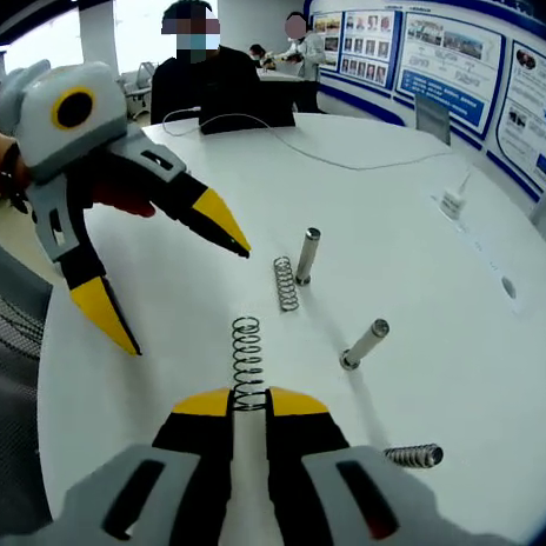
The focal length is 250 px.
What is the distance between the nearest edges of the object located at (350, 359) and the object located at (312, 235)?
About 2.8 inches.
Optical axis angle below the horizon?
About 50°.
